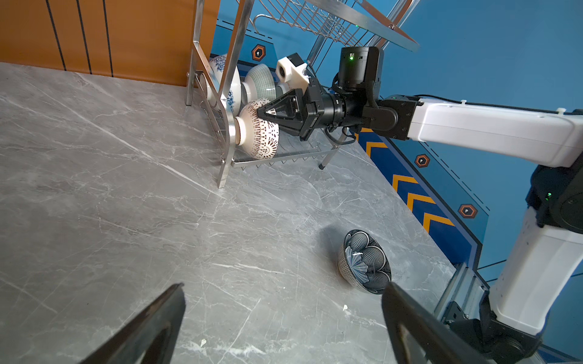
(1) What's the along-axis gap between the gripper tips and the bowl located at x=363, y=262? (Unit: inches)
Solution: Looks like 10.0 inches.
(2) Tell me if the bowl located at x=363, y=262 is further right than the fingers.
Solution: yes
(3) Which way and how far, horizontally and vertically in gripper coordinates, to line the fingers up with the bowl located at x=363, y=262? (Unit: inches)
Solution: You'd move 6.6 inches to the right and 10.3 inches down.
